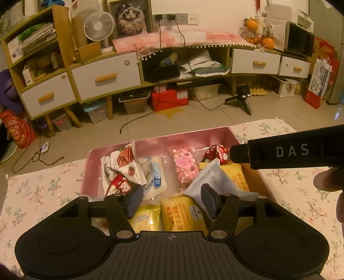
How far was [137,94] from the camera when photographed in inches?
35.19

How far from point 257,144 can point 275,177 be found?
20.9 centimetres

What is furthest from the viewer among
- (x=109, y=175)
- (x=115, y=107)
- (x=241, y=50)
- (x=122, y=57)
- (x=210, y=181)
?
(x=115, y=107)

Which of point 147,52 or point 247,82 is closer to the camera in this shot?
point 147,52

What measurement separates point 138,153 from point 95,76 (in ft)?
2.279

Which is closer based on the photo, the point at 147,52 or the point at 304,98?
the point at 147,52

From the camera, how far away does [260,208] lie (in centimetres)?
7.5

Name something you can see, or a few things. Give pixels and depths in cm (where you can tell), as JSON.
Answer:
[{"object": "pink box", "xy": [163, 140], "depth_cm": 27.0}, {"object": "white-and-blue packet", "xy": [153, 176], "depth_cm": 20.7}, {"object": "red packet", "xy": [216, 154]}, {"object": "pink packet", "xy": [185, 166], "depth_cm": 23.1}]

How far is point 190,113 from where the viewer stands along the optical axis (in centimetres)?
95.4

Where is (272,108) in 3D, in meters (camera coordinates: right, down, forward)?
(0.731, -0.296, 0.984)

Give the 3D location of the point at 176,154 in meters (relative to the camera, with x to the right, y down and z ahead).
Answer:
(0.007, 0.008, 0.256)

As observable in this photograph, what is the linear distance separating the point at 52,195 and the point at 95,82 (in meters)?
0.701

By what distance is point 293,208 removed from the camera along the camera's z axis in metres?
0.196

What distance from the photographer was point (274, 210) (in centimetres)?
7.3

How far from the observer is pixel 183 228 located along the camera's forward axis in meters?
0.146

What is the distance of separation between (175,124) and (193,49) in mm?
492

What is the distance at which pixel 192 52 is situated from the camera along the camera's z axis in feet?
2.788

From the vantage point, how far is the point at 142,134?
0.853 m
